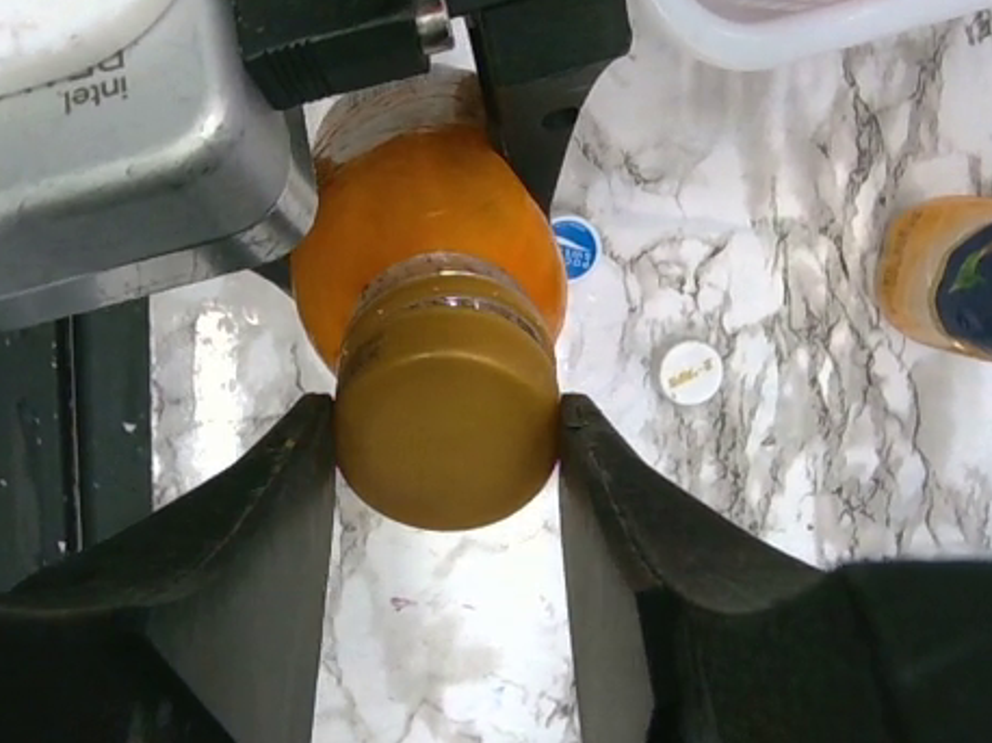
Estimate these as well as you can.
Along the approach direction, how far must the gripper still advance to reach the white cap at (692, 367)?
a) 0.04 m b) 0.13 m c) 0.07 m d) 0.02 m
b) 0.13 m
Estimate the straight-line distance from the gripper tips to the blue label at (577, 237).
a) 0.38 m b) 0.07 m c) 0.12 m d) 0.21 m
d) 0.21 m
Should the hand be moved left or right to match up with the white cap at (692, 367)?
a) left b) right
b) right
